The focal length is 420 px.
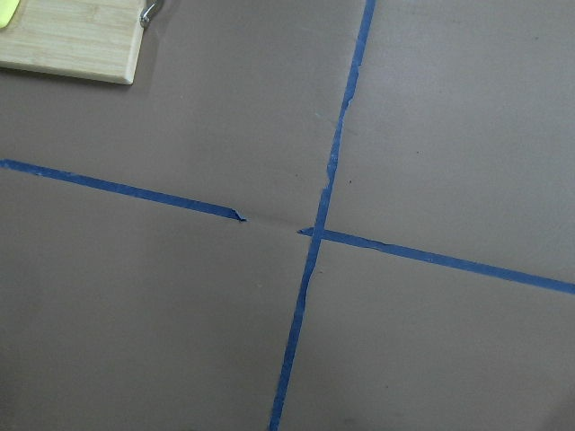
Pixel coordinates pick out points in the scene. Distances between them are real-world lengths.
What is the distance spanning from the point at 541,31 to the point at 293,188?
301 mm

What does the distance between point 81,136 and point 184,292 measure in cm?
19.6

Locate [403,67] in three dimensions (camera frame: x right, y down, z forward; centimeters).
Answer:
(11.8, -15.0, 42.7)

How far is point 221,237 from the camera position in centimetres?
41.9

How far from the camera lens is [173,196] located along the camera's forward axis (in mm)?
424

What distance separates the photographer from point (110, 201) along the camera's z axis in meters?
0.426

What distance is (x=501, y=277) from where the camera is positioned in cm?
40.6

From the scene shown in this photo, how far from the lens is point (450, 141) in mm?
419

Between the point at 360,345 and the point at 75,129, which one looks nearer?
the point at 360,345

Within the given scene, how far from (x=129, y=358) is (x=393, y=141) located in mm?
341

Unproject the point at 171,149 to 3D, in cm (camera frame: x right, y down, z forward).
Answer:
(-12.1, -6.7, 42.8)

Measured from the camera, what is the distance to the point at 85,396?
0.410 m

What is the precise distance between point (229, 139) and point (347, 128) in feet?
0.397

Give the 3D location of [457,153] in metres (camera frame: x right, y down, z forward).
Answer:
(0.170, -0.060, 0.418)

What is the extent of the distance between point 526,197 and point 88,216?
441mm

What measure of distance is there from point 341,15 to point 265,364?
364mm

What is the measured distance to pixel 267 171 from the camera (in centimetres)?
42.3

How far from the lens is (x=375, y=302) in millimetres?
409

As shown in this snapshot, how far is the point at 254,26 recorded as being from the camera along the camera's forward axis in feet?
1.430
